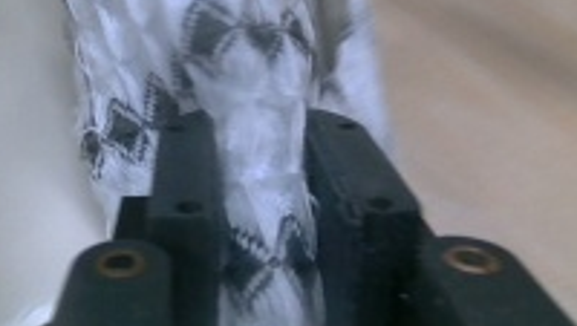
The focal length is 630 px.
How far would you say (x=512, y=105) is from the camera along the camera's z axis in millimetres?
153

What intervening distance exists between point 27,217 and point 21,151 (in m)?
0.017

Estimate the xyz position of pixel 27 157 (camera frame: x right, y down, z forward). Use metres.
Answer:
(-0.059, -0.001, 0.135)

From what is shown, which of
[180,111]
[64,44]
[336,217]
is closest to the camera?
[336,217]

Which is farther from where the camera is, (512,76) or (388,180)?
(512,76)

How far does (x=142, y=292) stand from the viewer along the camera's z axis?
0.065m

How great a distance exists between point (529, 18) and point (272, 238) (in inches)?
4.37

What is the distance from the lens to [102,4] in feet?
0.333

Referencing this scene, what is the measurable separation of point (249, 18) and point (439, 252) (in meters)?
0.046

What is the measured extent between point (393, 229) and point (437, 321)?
0.043 feet

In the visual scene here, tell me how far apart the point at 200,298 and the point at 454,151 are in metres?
0.086

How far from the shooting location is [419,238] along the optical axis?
3.08 inches

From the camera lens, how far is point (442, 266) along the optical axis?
71 mm

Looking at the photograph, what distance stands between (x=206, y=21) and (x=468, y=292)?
55 mm

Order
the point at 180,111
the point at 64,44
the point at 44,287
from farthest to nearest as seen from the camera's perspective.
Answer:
the point at 64,44
the point at 44,287
the point at 180,111

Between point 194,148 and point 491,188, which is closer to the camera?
point 194,148

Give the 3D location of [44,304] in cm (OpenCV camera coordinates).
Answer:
(-4.9, 2.8, 12.1)

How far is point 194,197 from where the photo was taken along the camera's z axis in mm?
79

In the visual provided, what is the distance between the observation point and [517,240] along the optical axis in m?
0.137

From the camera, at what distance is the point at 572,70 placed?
15.9cm

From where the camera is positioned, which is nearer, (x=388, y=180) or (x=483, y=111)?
(x=388, y=180)

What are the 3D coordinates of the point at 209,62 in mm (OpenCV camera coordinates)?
(-12, -16, 96)

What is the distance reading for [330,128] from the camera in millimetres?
96
